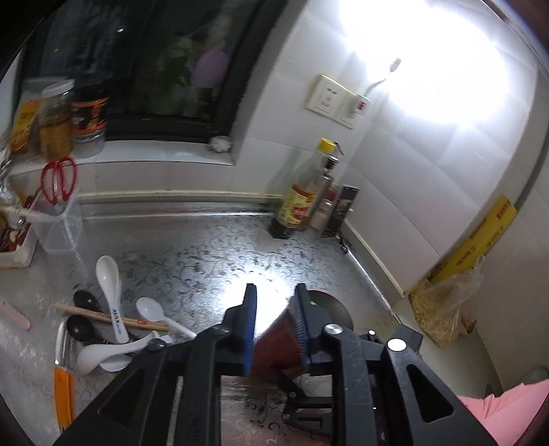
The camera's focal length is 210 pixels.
As far as I can tell, the spot at pixel (274, 312) is 35 cm from the camera.
The image puts the spot at pixel (316, 122) at a depth of 42 cm.
Of the spot at pixel (353, 213) and the spot at pixel (191, 106), nearest the camera position is the spot at pixel (191, 106).
The range from the camera to the spot at pixel (269, 100) is 34 cm.
The direct distance between the spot at pixel (191, 106) and the spot at pixel (203, 203) works out to 24 cm.
From the spot at pixel (391, 151) to the spot at pixel (269, 100) it is 34 cm.
The spot at pixel (391, 151) sits 45 cm from the camera.
